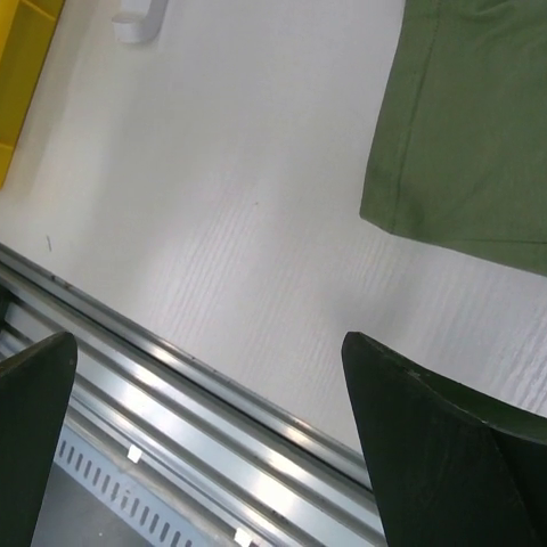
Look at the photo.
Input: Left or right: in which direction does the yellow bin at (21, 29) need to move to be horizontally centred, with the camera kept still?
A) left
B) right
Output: B
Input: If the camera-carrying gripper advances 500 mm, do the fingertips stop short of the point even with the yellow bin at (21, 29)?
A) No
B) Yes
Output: A
